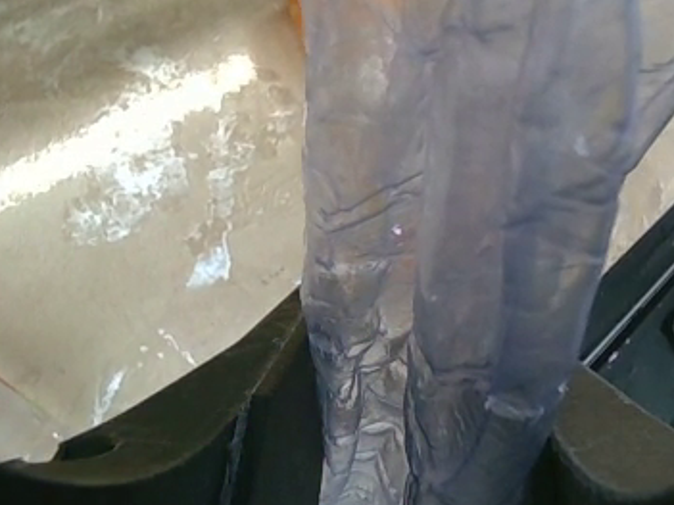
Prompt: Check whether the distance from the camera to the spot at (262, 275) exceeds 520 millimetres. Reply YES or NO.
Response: NO

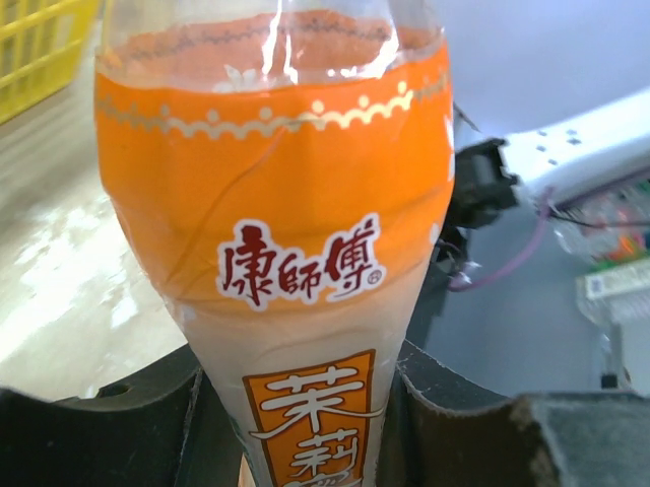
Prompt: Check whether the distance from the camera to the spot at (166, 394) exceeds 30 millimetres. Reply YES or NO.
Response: YES

